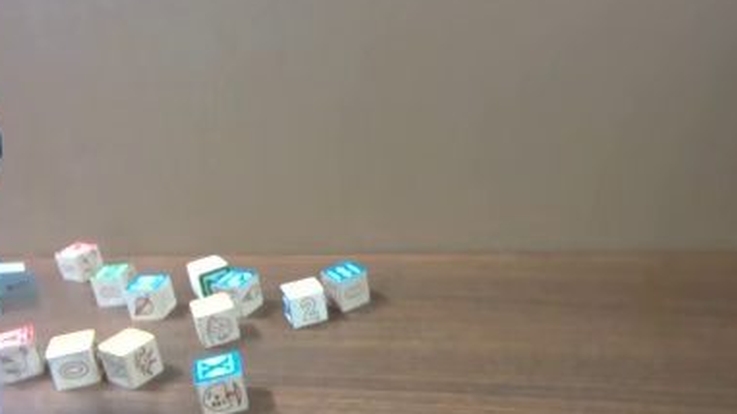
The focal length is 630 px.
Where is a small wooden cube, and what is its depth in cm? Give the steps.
Location: (130, 354)
Opposite edges: (120, 331), (141, 383)
Span in the image = √((141 − 120)² + (383 − 331)²) = 56 px
True span ≈ 4.2 cm
Depth = focal length × true span / span in the image = 630 × 4.2 / 56 = 47.2 cm
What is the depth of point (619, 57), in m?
0.550
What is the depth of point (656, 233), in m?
0.618
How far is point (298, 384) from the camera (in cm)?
44.8
